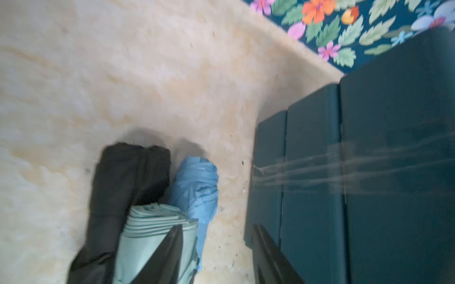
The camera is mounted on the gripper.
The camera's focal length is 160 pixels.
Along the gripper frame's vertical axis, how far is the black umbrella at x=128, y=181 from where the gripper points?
In the tool frame, the vertical correction needed to align with the black umbrella at x=128, y=181 is 2.1 cm down.
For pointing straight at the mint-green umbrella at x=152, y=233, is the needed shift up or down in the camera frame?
In my own camera frame, to point at the mint-green umbrella at x=152, y=233 I have to go down.
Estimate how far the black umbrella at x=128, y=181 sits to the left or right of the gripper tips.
In the left-right direction, the black umbrella at x=128, y=181 is displaced from the claw by 9.6 cm to the left.
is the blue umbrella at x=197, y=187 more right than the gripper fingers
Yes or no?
no
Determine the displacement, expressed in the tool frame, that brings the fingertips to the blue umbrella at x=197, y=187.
Using the gripper's own axes, the move from the fingertips to the blue umbrella at x=197, y=187 is 2.8 cm to the left, 4.4 cm down and 8.7 cm forward.
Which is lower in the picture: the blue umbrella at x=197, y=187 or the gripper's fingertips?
The gripper's fingertips are lower in the picture.
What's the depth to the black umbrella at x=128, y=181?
As far as I can tell, the black umbrella at x=128, y=181 is 16.6 cm from the camera.
